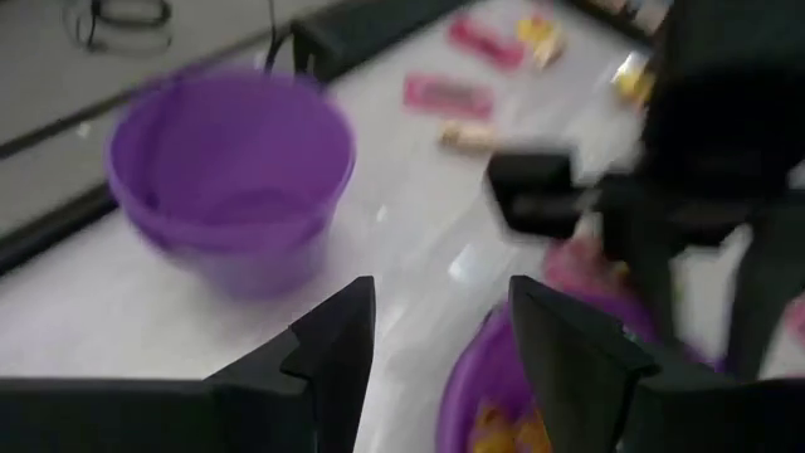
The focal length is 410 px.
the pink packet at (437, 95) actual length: 10.9 cm
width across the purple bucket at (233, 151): 13.9 cm
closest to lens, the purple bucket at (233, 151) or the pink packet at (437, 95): the purple bucket
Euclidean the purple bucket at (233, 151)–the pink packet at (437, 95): 26.0 cm
